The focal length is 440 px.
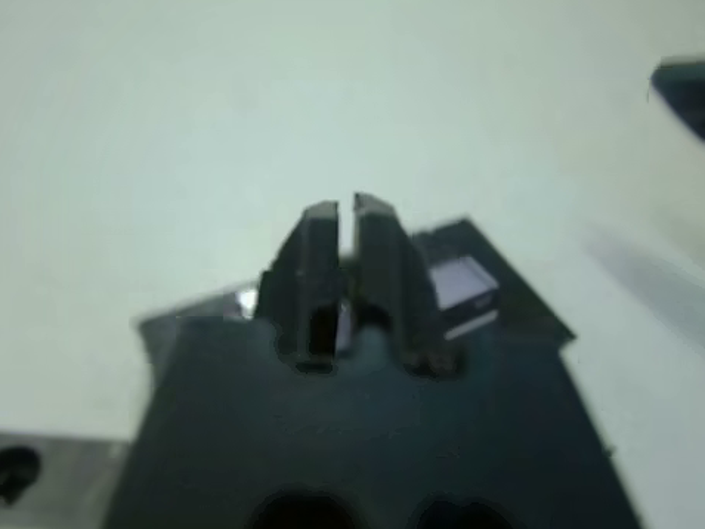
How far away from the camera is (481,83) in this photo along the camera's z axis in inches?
11.28

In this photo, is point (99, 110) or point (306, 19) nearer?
point (99, 110)

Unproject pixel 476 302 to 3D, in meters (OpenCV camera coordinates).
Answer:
(0.045, 0.014, 0.160)

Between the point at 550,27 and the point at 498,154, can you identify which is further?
the point at 550,27

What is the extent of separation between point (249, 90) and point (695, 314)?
0.231 metres

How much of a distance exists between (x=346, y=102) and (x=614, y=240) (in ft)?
0.496

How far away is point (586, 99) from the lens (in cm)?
29.8

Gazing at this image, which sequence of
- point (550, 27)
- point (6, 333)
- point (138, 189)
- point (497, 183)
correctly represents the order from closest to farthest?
point (6, 333) → point (138, 189) → point (497, 183) → point (550, 27)

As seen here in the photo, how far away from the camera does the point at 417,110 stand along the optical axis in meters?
0.250

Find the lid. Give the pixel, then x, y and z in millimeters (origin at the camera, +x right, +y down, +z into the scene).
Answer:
(461, 291), at (40, 10, 162)

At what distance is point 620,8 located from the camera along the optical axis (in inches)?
18.31

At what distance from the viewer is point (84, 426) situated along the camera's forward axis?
4.43 inches

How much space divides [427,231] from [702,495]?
121 millimetres

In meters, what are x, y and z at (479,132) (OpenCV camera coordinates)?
(0.072, -0.075, 0.246)

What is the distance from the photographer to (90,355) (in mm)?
124

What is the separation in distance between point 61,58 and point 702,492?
1.061 ft

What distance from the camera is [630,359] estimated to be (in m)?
0.161

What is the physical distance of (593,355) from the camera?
0.158 metres
